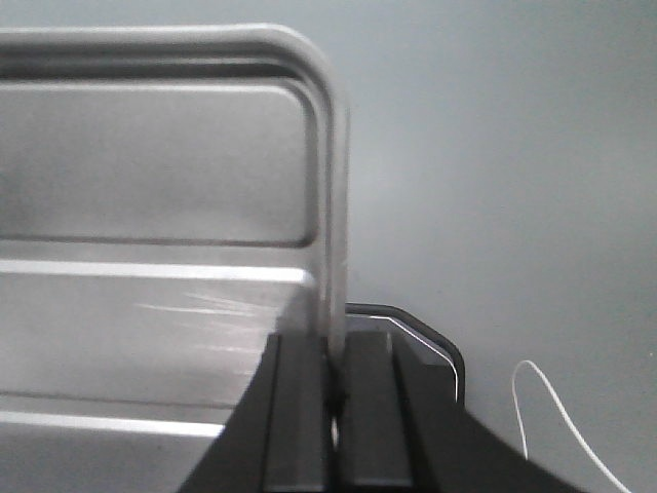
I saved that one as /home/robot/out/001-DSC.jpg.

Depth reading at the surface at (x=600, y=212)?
946 mm

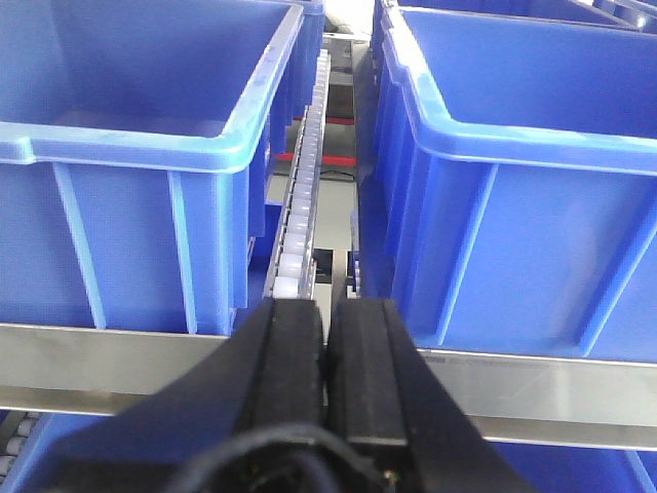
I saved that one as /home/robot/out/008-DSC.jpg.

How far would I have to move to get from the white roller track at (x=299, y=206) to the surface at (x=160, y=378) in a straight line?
247 mm

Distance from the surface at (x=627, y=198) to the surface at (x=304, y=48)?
415 mm

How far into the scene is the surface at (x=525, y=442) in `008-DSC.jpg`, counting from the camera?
415 mm

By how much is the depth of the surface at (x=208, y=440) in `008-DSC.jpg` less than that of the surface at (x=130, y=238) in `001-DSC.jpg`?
77 mm

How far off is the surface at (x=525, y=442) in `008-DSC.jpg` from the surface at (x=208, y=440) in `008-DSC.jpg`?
421 mm

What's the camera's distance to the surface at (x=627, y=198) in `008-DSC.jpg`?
290 mm

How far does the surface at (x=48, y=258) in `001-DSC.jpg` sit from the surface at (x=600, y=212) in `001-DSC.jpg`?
991 mm

